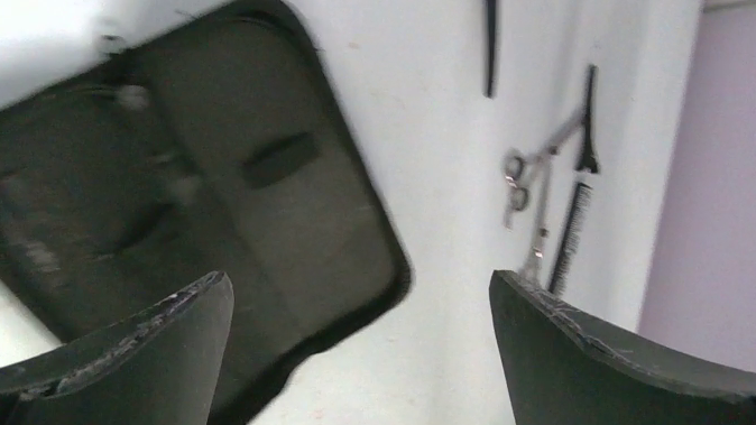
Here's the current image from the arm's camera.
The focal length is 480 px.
- The black case at (x=171, y=171) sideways from the fingers: how far? I need it in centimeters.
- Left 10.2cm.
- Along the approach direction, how far is the black case at (x=171, y=171) past the fingertips? I need it in centimeters.
- 10.5cm.
